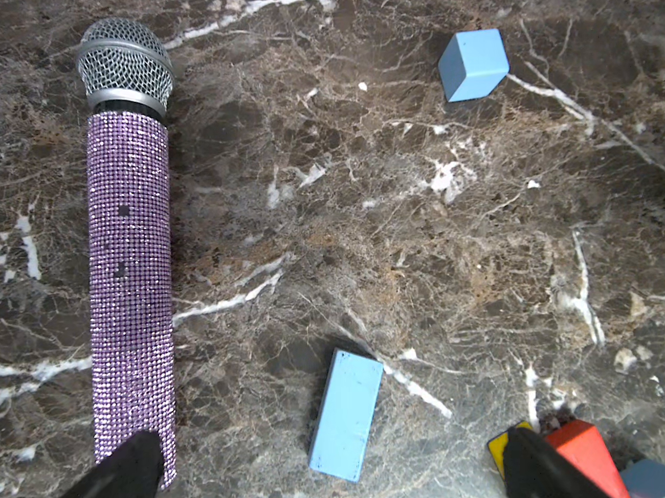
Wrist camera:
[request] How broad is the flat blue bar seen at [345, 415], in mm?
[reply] 30 mm
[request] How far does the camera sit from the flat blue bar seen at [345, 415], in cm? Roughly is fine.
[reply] 20 cm
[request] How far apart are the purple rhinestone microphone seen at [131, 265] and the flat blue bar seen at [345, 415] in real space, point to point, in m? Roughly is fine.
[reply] 0.13 m
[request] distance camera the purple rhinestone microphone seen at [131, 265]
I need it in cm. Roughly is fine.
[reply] 18 cm
